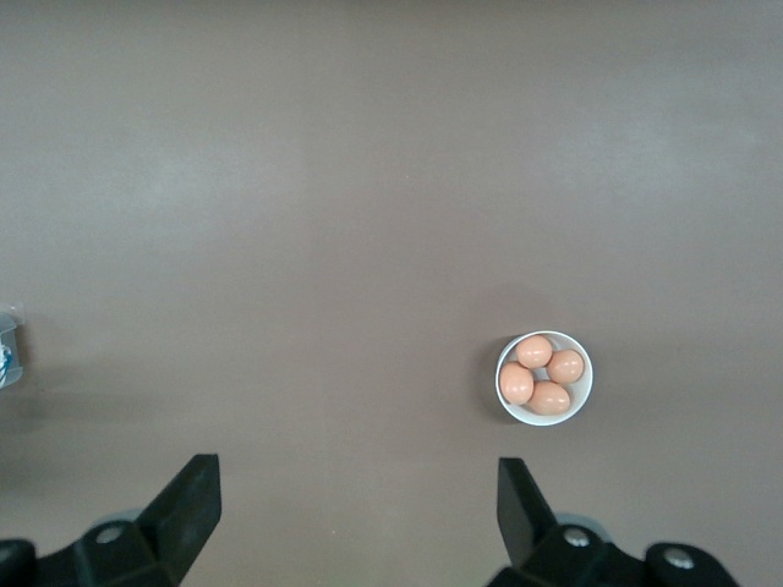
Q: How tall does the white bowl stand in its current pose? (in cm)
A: 4.2
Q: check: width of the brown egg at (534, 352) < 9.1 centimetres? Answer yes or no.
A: Yes
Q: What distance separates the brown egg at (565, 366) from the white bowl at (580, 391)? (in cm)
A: 4.2
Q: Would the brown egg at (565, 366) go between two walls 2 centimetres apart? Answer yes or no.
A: No
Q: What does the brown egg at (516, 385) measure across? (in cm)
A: 3.8
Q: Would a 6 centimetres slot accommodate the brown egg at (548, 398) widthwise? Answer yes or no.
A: Yes
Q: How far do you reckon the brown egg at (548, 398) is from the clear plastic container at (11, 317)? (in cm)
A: 68.3
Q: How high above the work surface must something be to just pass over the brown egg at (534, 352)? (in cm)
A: 4.3
